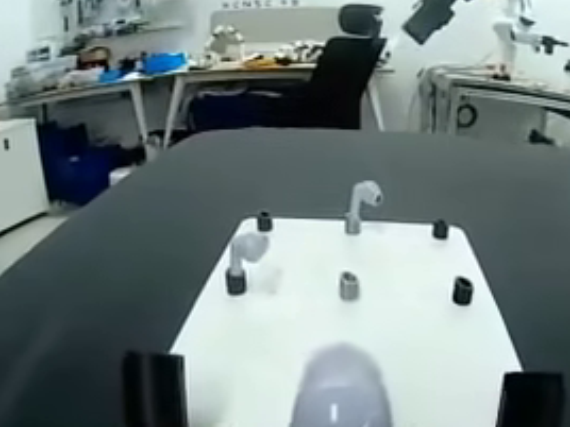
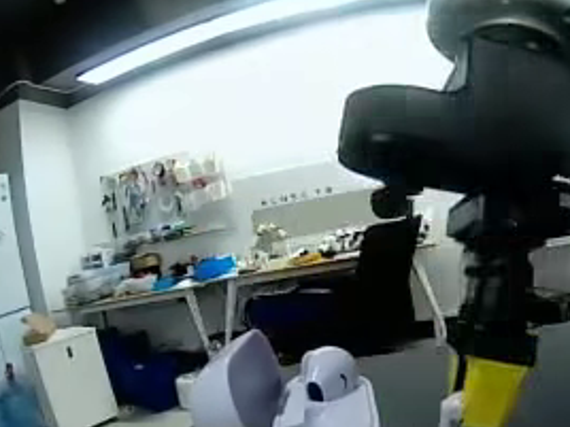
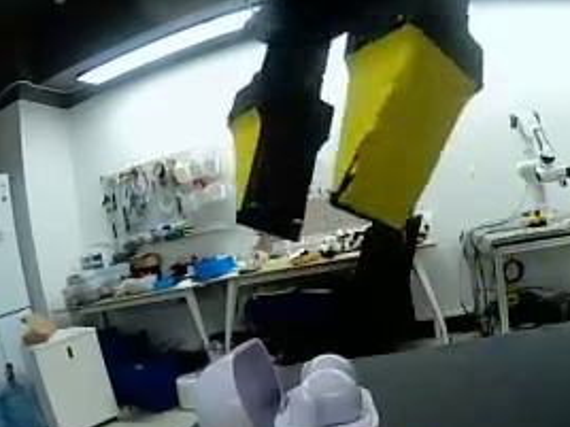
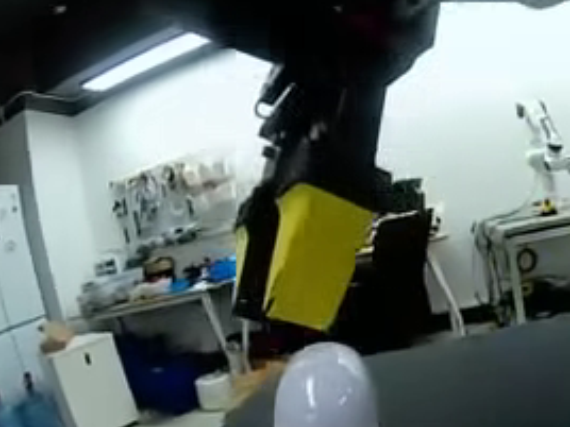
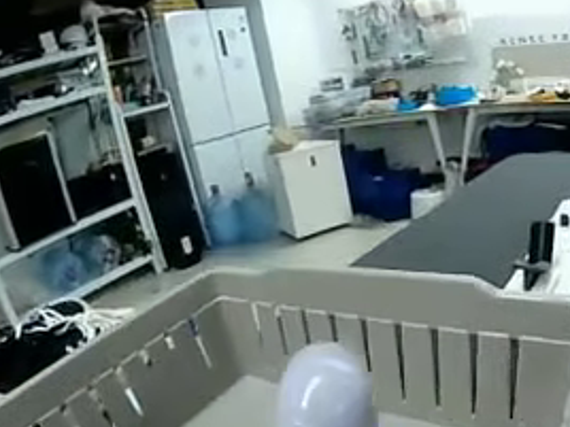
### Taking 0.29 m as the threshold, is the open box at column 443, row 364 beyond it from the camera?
Nope

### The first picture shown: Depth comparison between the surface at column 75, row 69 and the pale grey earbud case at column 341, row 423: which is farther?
The surface at column 75, row 69, by depth.

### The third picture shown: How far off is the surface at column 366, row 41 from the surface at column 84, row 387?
Approximately 2.84 m.

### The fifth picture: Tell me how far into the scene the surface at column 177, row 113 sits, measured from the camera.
3.32 m or so.

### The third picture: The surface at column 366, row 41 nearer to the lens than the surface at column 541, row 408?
Yep

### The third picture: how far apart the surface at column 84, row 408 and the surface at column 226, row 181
1.87 m or so.

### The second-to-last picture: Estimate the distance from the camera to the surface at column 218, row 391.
Looks like 2.54 m.

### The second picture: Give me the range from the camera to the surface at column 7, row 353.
Estimated at 2.70 m.

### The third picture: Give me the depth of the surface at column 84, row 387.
I'd estimate 2.41 m.

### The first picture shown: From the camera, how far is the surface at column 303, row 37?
Its depth is about 2.86 m.

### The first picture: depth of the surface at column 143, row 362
0.13 m from the camera.

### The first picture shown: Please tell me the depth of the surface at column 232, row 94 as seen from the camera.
It's 2.47 m away.

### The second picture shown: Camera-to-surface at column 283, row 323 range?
That's 2.53 m.

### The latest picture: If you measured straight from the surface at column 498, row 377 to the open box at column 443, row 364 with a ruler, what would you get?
Straight line: 0.03 m.

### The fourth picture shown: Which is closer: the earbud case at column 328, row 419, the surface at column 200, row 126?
Closer: the earbud case at column 328, row 419

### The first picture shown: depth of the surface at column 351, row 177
Its depth is about 0.44 m.

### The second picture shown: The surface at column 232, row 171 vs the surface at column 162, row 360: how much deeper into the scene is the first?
Around 0.56 m, I think.

